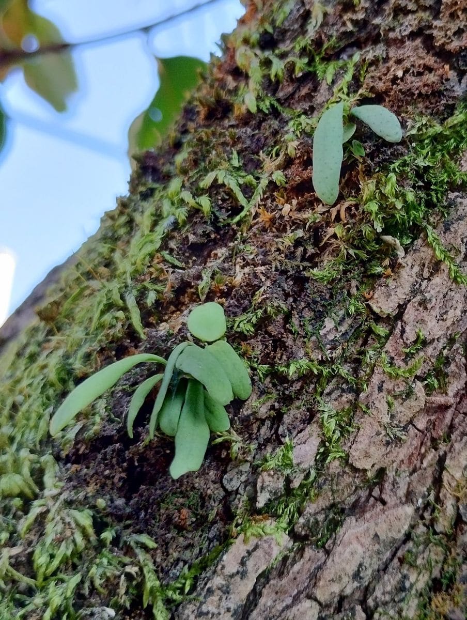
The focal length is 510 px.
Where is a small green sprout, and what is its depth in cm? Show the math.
Pixel: (178, 390)
Opposite edges: (52, 434), (244, 363)
Size in pixels = √((244 - 52)² + (434 - 363)²) = 205 px
Actual size ≈ 5.3 cm
Distance from the camera = focal length × actual size / size in pixels = 510 × 5.3 / 205 = 13.2 cm
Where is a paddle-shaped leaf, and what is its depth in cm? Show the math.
Pixel: (95, 388)
Opposite edges: (49, 428), (150, 353)
Size in pixels = √((150 - 49)² + (428 - 353)²) = 126 px
Actual size ≈ 3.2 cm
Distance from the camera = focal length × actual size / size in pixels = 510 × 3.2 / 126 = 13.0 cm
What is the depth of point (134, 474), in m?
0.137
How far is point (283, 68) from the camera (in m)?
0.172
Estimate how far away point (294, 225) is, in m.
0.155
